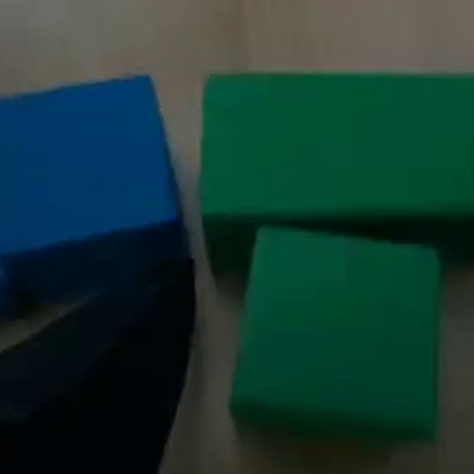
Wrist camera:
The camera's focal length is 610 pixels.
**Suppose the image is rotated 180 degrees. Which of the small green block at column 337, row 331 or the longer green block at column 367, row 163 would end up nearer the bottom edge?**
the longer green block

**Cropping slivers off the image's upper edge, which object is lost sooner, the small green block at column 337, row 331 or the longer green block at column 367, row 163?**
the longer green block

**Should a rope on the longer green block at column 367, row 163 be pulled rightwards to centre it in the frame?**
no

